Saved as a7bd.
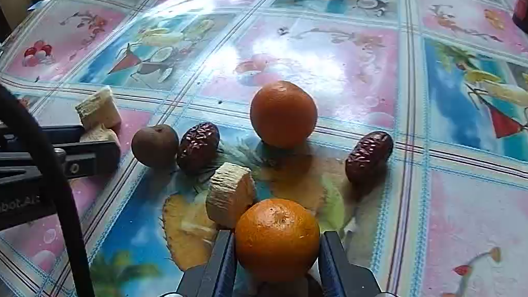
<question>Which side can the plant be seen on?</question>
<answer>Left</answer>
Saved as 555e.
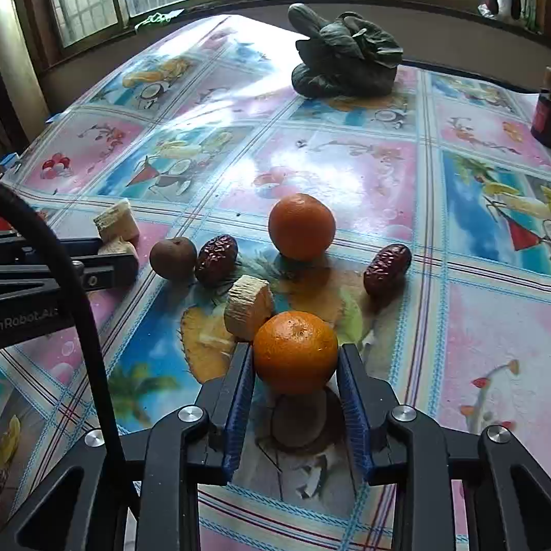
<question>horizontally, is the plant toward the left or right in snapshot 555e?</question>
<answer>Left</answer>
